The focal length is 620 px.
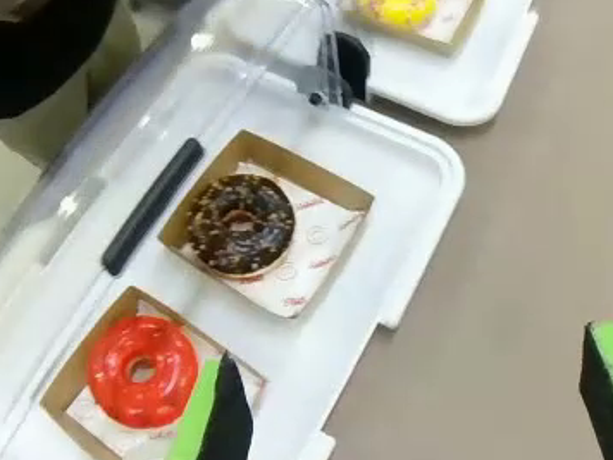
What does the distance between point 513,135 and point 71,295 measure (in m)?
0.437

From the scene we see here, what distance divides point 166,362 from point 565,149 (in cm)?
41.9

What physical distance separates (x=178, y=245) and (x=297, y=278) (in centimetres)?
10.5

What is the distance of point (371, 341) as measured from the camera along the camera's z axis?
1.664 feet

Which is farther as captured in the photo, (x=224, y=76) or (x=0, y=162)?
(x=0, y=162)

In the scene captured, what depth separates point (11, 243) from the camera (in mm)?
367

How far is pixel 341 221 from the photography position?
0.546 meters

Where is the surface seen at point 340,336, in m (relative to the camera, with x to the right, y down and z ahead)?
(0.026, 0.087, 0.501)

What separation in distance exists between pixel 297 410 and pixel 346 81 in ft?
0.977

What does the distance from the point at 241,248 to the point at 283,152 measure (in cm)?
9.9

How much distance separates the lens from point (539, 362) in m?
0.490

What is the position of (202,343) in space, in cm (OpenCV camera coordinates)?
(-8.5, 9.3, 49.9)

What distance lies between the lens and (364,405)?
48.5 cm

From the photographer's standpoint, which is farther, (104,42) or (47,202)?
(104,42)

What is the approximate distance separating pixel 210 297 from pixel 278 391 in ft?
0.327

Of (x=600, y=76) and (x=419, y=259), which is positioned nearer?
(x=419, y=259)

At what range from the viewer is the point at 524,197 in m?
0.555

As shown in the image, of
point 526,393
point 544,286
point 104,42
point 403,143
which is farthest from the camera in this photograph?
point 104,42

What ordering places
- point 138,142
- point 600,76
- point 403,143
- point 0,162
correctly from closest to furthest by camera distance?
point 138,142 → point 403,143 → point 600,76 → point 0,162

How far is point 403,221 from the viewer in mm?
539

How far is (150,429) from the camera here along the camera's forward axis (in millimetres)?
478

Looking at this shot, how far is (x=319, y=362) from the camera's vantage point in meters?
0.493

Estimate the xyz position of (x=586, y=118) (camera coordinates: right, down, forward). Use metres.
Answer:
(0.286, -0.111, 0.588)
